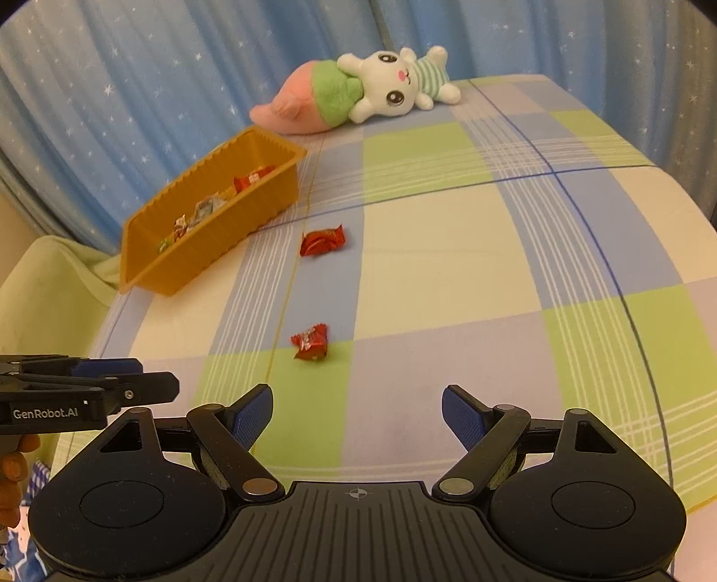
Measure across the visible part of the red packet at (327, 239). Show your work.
Physical size ≈ 4.4 cm
Opposite edges: (300, 246), (344, 236)
Size in pixels = √((344 - 300)² + (246 - 236)²) = 45 px
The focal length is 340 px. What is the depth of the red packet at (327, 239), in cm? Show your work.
Depth = focal length · physical size / size in pixels = 340 · 4.4 / 45 = 33.2 cm
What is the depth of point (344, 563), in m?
0.039
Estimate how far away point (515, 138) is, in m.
0.363
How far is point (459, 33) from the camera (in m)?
0.528
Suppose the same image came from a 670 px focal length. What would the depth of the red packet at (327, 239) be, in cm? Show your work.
Depth = focal length · physical size / size in pixels = 670 · 4.4 / 45 = 65.5 cm
